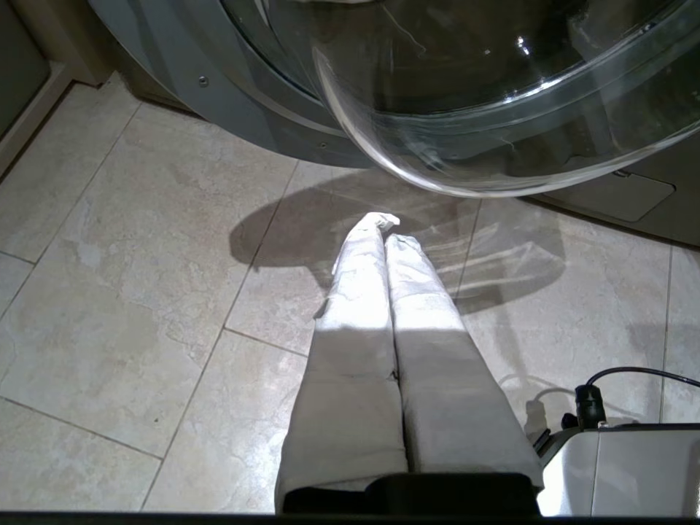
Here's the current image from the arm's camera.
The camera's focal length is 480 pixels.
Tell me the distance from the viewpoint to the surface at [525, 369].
Approx. 28.7 inches
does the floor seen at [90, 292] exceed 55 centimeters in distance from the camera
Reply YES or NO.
YES
